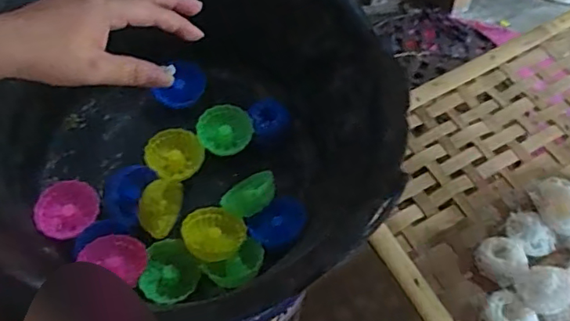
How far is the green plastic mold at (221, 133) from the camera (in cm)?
61.6
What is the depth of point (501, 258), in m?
0.58
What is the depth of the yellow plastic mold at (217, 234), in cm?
54.1
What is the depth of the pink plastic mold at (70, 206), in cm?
56.7
